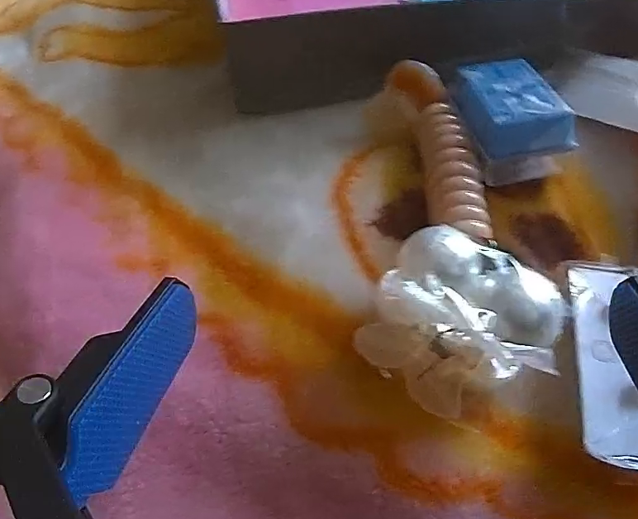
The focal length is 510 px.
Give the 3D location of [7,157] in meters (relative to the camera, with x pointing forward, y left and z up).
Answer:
(0.170, 0.123, 0.031)

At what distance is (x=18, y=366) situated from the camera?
0.429ft

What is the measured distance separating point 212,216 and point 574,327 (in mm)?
114

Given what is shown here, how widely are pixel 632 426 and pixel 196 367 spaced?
112mm

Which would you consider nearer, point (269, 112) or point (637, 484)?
point (637, 484)

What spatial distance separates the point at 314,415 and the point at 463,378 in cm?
3.7

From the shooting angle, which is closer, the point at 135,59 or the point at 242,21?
the point at 242,21

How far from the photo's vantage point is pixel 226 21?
6.20 inches

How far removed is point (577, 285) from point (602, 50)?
0.135 metres

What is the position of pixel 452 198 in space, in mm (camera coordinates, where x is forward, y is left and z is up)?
(144, -39, 17)

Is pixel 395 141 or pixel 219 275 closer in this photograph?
pixel 219 275

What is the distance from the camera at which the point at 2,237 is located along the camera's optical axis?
153 mm

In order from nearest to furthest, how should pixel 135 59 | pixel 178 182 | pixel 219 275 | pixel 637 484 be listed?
1. pixel 637 484
2. pixel 219 275
3. pixel 178 182
4. pixel 135 59

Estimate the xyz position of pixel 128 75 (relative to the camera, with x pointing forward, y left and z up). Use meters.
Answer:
(0.207, 0.088, 0.077)

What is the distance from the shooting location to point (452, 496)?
0.367ft

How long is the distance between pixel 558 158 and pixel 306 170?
8.6 centimetres

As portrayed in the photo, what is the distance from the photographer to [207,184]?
0.169 metres

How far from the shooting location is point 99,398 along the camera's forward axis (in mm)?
79

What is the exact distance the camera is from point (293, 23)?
0.529 feet

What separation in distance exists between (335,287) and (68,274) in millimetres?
83

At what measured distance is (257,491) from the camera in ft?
0.379

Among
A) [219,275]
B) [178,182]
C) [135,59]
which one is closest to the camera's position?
[219,275]

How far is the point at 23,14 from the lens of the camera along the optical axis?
252 millimetres
